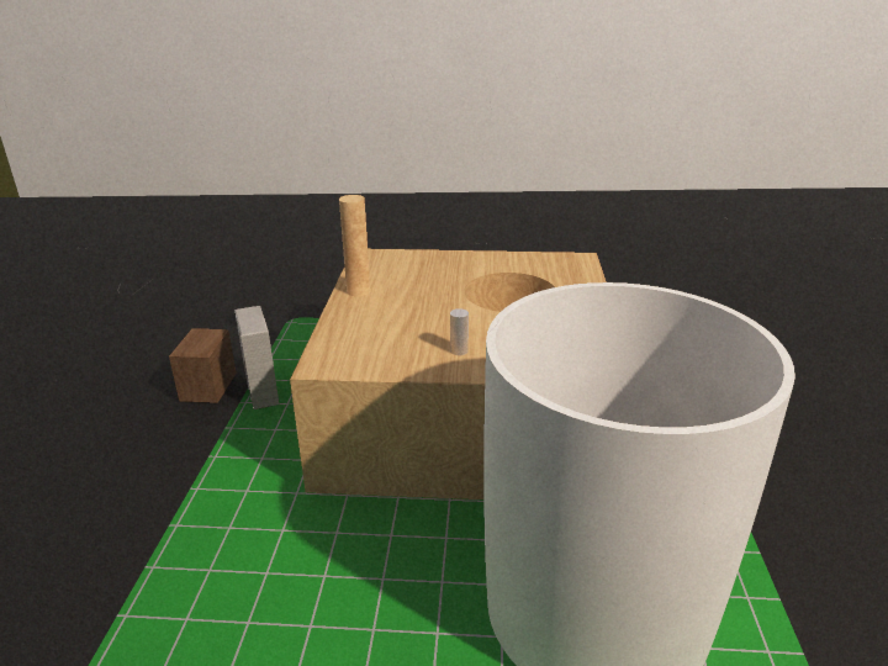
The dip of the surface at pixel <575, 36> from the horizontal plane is 90 degrees.
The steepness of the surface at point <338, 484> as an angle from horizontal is 90 degrees.
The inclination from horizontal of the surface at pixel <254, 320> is 0 degrees.
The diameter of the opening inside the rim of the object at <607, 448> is 92 mm.
